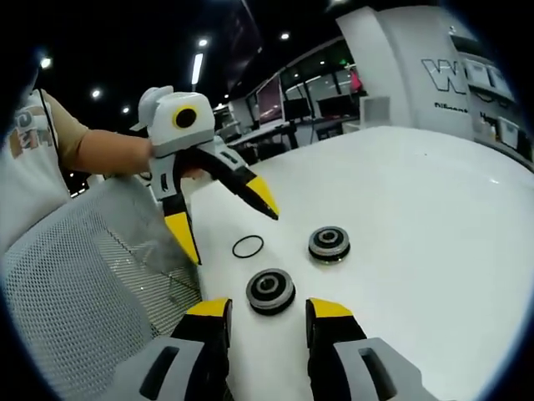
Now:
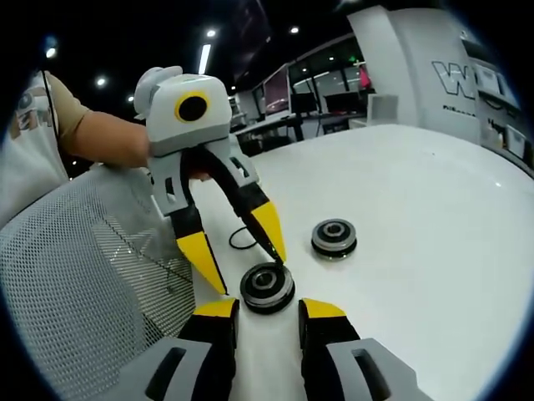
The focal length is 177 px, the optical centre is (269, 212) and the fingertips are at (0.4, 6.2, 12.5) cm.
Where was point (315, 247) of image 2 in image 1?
[312, 253]
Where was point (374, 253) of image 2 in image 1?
[367, 256]
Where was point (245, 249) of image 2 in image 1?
[248, 257]
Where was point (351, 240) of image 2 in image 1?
[345, 245]
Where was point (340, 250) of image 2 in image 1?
[334, 254]
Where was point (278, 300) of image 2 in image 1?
[280, 302]
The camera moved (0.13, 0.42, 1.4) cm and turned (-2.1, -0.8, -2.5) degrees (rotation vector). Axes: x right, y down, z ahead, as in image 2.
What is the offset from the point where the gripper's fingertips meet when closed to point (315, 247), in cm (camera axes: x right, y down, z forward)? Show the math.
Same point in image 1: (312, 253)
Lens distortion: small
Without the rotation = (312, 253) rotated by (2.1, 0.8, 2.5) degrees = (313, 248)
Shift in x = 313 − 315 = -2 px, too small to triangulate
Depth by eye ≈ 15.6 cm
Right of the camera ≈ 4.3 cm
Down from the camera ≈ 3.3 cm
Offset = (right, down, depth) − fingertips = (4.3, 3.3, 15.6) − (0.4, 6.2, 12.5) = (3.9, -2.9, 3.1) cm
If I closed now, would that point be between the fingertips? no
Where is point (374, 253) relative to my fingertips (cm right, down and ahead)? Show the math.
Same point in image 1: (367, 256)
Lens distortion: too large to triangulate
Depth by eye ≈ 14.0 cm
Right of the camera ≈ 9.8 cm
Down from the camera ≈ 3.8 cm
Offset = (right, down, depth) − fingertips = (9.8, 3.8, 14.0) − (0.4, 6.2, 12.5) = (9.4, -2.4, 1.5) cm
If I closed now, would that point be between the fingertips? no
